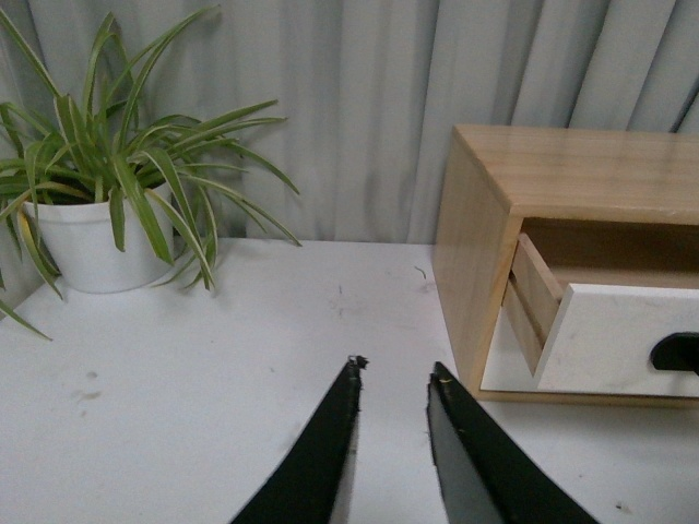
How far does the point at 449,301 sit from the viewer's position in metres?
0.519

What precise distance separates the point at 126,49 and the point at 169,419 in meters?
0.462

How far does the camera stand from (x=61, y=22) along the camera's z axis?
0.527m

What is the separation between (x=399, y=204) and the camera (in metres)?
0.667

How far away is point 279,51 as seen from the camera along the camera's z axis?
1.804 ft

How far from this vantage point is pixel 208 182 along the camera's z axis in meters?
0.520

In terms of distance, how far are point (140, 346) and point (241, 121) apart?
12.51 inches

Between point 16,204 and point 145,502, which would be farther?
point 16,204

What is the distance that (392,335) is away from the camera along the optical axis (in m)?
0.510

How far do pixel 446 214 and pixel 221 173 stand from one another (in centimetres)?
32.7

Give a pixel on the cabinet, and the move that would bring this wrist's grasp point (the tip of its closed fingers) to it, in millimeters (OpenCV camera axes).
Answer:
[481,235], offset (111, -51, 293)

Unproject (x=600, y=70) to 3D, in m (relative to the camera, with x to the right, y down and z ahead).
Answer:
(0.309, -0.244, 0.532)

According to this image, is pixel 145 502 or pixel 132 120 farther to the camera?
pixel 132 120

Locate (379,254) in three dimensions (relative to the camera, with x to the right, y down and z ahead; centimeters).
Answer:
(4.7, -2.1, 67.2)

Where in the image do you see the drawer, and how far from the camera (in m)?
[613, 332], 0.253 m

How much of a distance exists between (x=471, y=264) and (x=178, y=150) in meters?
0.401

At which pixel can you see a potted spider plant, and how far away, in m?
(94, 235), 0.497 m

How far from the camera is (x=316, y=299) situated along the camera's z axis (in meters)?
0.567

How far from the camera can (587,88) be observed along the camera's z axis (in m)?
0.548

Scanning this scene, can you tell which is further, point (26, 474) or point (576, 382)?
point (26, 474)
